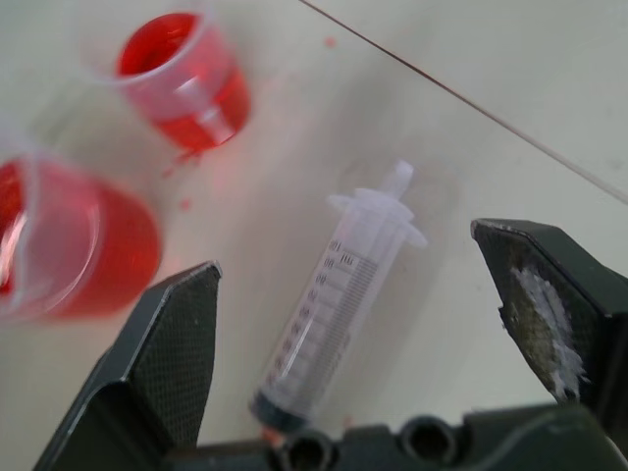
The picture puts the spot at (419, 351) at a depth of 20.9 cm.
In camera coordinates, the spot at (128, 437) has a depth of 6.1 cm.
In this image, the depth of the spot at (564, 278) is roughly 6.5 cm.
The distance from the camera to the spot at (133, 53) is 20.9 cm.
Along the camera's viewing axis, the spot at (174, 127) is 22.3 cm out.
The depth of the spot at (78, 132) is 25.0 cm.
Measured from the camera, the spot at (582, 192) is 23.9 cm away.
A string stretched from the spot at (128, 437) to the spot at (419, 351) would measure 17.6 cm.
